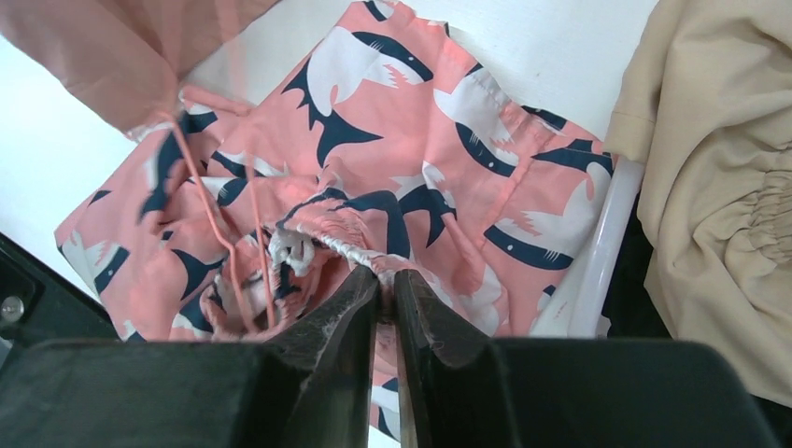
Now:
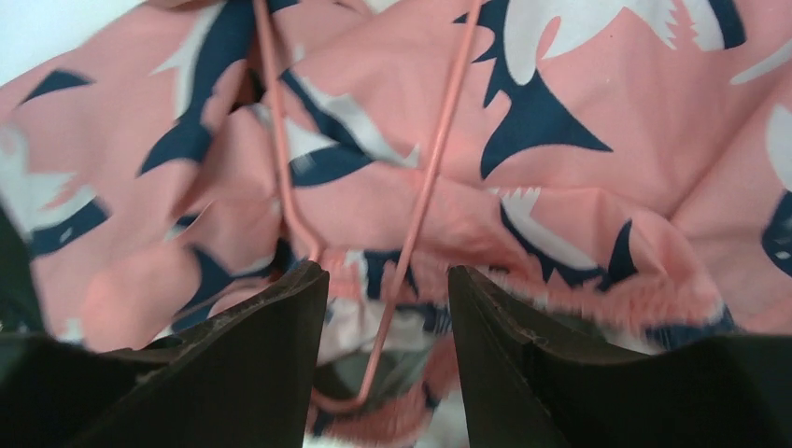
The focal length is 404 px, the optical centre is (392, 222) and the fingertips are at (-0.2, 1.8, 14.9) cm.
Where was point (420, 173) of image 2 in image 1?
[288, 176]
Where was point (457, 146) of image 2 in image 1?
[303, 156]
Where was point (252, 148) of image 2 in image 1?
[195, 198]
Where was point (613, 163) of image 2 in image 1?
[385, 143]
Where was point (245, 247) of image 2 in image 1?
[207, 248]
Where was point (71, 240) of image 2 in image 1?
[113, 274]
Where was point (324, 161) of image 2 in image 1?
[230, 188]
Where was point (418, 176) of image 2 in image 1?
[283, 179]
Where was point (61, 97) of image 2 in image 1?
[97, 205]
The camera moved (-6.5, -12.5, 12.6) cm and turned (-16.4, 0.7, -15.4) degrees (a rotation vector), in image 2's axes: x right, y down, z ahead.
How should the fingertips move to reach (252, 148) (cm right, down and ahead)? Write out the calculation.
Same point in image 1: (195, 198)
Lens distortion: small
With the camera's turn undone = (195, 198) rotated by (16.4, -0.7, 15.4) degrees = (204, 19)
Disparity in y = 19 - 148 = -129 px
Pixels from centre = 19 - 222 = -203 px
Depth = (focal length * move down - pixels from centre * move ahead) / disparity = (404 * (-12.5) - (-203) * 12.6) / (-129) = (-5050 - (-2557.8)) / (-129) = -2492.2 / (-129) = 19.3 cm
Right of the camera = (x - centre x) * depth / focal length = (252 - 392) * 19.3 / 404 = -6.7 cm
Down from the camera = (y - centre y) * depth / focal length = (148 - 222) * 19.3 / 404 = -3.5 cm
Offset = (right, down, depth) - fingertips = (-6.7, -3.5, 19.3) - (-0.2, 1.8, 14.9) = (-6.5, -5.3, 4.4) cm
Between the fingers? no
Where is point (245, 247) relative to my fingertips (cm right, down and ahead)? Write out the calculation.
Same point in image 1: (207, 248)
Lens distortion: small
With the camera's turn undone = (207, 248) rotated by (16.4, -0.7, 15.4) degrees = (209, 78)
Disparity in y = 78 - 247 = -169 px
Pixels from centre = 78 - 222 = -144 px
Depth = (focal length * move down - pixels from centre * move ahead) / disparity = (404 * (-12.5) - (-144) * 12.6) / (-169) = (-5050 - (-1814.4)) / (-169) = -3235.6 / (-169) = 19.1 cm
Right of the camera = (x - centre x) * depth / focal length = (245 - 392) * 19.1 / 404 = -6.9 cm
Down from the camera = (y - centre y) * depth / focal length = (247 - 222) * 19.1 / 404 = 1.2 cm
Offset = (right, down, depth) - fingertips = (-6.9, 1.2, 19.1) - (-0.2, 1.8, 14.9) = (-6.7, -0.6, 4.2) cm
Between the fingers? no
